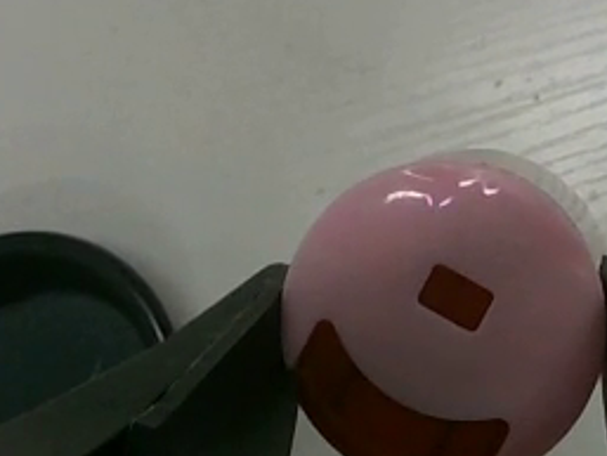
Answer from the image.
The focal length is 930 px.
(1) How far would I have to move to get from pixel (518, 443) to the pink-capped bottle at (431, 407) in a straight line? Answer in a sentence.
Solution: In the real scene, pixel (518, 443) and the pink-capped bottle at (431, 407) are separated by 13 mm, point to point.
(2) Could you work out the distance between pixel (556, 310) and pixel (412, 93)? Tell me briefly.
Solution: Straight-line distance, pixel (556, 310) to pixel (412, 93): 126 mm.
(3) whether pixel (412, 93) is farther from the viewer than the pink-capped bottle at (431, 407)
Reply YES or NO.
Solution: YES
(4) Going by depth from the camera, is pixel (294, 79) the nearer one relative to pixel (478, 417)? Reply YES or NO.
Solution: NO
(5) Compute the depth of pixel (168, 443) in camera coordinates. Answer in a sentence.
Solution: In camera coordinates, pixel (168, 443) has a depth of 87 mm.
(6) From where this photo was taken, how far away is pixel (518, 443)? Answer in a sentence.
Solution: The picture puts pixel (518, 443) at a depth of 126 mm.
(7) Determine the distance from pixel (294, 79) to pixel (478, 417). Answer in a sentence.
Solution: The estimated distance from pixel (478, 417) to pixel (294, 79) is 140 mm.
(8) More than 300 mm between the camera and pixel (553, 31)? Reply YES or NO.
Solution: NO
